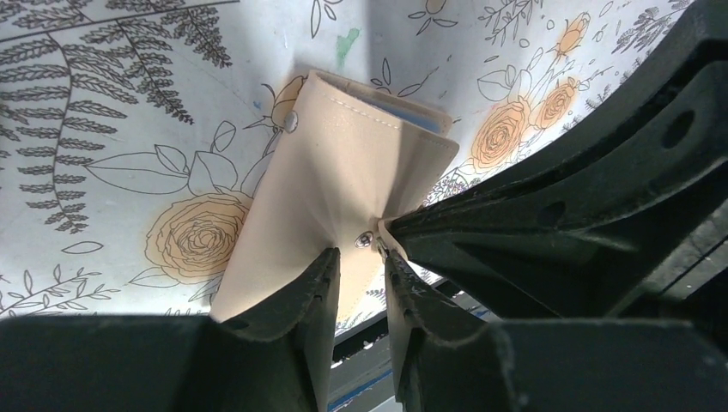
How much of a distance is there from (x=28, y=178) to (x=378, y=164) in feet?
0.32

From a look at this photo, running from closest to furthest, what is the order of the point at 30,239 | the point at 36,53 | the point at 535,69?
the point at 36,53 < the point at 30,239 < the point at 535,69

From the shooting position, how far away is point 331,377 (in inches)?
10.09

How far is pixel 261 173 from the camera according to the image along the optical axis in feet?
0.41

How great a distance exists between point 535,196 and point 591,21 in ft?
0.41

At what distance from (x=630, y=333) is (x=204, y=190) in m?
0.12

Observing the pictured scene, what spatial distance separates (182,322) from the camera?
34 mm

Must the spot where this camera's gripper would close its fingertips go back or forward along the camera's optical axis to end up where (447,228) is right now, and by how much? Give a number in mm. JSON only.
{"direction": "back", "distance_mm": 21}

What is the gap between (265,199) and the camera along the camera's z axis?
12.4 centimetres

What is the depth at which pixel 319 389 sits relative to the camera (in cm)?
9.5

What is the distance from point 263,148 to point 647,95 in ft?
0.34

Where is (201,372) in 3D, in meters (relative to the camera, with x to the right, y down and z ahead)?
(-0.017, 0.016, 0.037)

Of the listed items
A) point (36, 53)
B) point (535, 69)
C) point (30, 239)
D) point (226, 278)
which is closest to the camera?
point (36, 53)

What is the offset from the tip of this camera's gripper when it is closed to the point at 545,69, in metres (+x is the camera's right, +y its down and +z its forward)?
(0.089, -0.087, 0.028)

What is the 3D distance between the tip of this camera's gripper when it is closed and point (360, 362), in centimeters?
14.9

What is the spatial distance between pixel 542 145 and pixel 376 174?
137 millimetres

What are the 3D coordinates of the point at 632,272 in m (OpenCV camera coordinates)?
(0.065, 0.015, 0.090)

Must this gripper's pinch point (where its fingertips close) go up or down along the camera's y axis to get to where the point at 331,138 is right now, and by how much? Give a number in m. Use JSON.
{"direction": "up", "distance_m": 0.041}

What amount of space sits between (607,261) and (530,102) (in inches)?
4.34

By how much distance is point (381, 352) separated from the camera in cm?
27.6

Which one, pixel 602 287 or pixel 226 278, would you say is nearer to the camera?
pixel 602 287

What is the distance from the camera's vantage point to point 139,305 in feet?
0.43

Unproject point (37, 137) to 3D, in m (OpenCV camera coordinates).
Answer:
(-0.078, -0.017, 0.087)

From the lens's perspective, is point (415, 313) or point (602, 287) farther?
point (602, 287)

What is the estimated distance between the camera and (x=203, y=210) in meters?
0.12

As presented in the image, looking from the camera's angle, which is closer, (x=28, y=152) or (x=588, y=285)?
(x=28, y=152)

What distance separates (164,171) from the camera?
0.11 m
